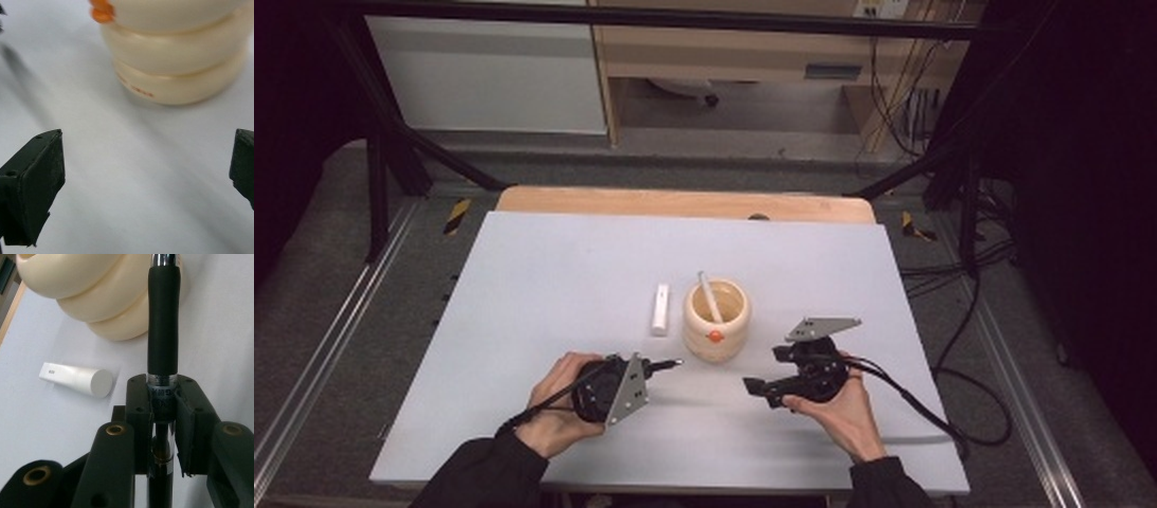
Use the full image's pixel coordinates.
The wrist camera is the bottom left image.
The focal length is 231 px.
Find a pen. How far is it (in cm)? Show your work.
Pixel: (163, 322)
Edge pixels: (147, 380), (175, 380)
Size in the image = 175 − 147 = 28 px
Physical size ≈ 1.1 cm
Distance from the camera = focal length × physical size ÷ size in the image = 231 × 1.1 ÷ 28 = 9.1 cm
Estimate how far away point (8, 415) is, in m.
0.293
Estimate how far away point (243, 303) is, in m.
0.160
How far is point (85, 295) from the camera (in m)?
0.156
